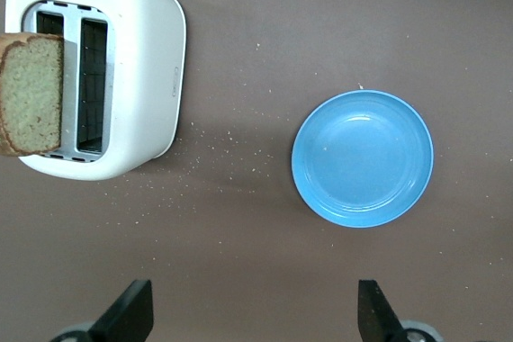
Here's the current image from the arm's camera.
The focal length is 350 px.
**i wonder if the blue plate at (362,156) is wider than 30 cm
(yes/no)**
No

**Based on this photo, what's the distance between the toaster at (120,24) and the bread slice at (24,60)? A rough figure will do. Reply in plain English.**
The distance from the toaster at (120,24) to the bread slice at (24,60) is 8 cm.

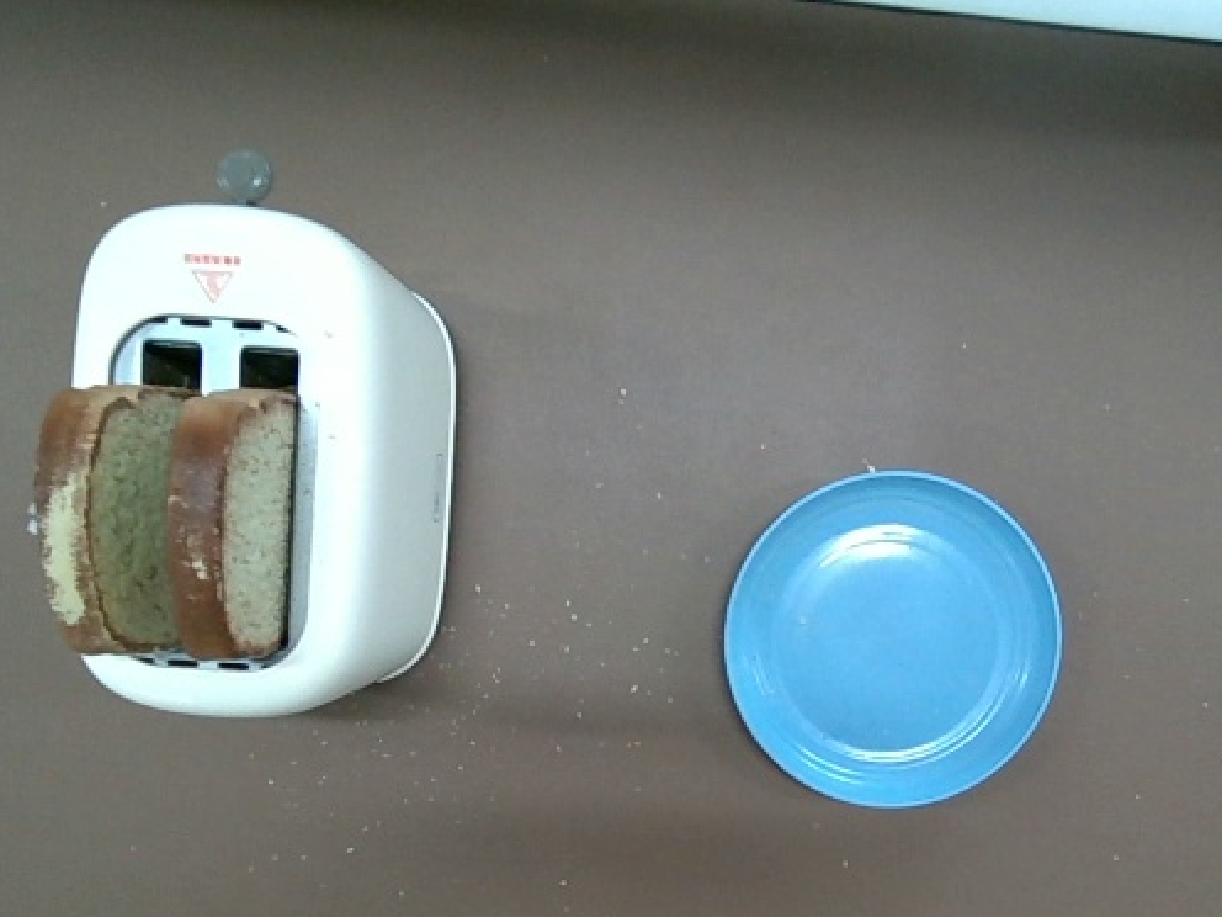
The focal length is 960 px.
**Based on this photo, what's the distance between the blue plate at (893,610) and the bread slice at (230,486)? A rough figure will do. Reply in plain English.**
The distance from the blue plate at (893,610) to the bread slice at (230,486) is 37 cm.

